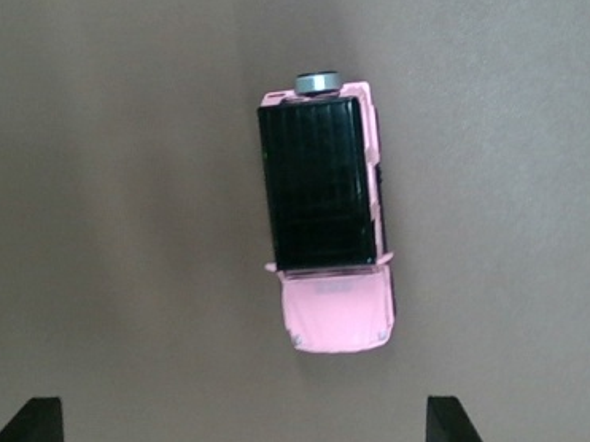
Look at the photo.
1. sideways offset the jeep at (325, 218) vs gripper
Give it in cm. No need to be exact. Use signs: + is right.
+3
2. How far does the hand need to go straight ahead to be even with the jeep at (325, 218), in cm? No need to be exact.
10
